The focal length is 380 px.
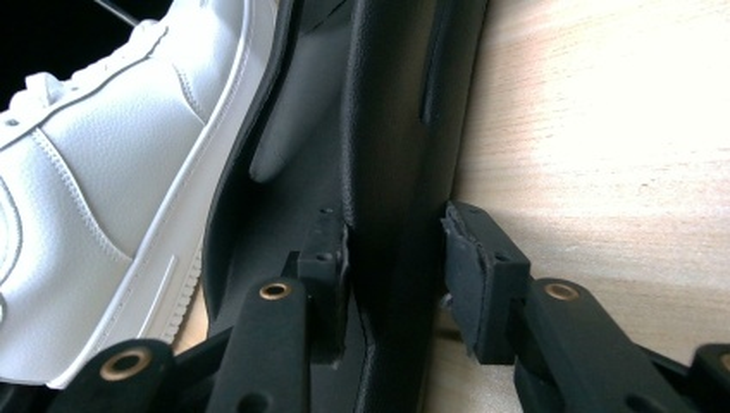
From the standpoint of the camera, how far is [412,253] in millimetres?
89

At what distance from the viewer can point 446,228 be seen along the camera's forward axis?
0.09 meters

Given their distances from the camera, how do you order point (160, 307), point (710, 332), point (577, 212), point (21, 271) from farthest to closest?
1. point (160, 307)
2. point (21, 271)
3. point (577, 212)
4. point (710, 332)

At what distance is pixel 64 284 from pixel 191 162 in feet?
0.26

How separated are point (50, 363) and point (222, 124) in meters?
0.14

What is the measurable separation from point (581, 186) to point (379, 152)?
2.24 inches

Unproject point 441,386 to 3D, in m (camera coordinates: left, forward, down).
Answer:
(-0.019, 0.093, 0.045)

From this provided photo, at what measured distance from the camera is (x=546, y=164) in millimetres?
107

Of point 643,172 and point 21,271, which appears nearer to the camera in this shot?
point 643,172

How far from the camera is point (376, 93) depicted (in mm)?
81

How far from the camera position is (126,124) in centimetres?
18.2

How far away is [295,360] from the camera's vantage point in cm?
5.3

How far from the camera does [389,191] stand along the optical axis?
86 mm

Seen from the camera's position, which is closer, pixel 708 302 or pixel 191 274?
pixel 708 302

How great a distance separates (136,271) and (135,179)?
0.04m

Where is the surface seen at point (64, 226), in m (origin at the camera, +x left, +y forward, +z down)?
(0.131, 0.163, 0.009)

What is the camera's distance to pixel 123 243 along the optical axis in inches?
7.02
